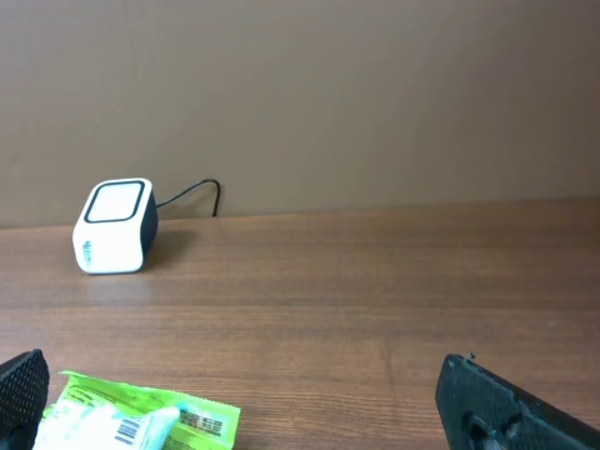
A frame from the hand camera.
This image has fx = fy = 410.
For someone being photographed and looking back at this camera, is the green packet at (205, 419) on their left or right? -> right
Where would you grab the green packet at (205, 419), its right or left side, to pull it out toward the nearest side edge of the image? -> left
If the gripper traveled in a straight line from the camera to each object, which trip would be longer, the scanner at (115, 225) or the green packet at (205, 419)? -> the scanner
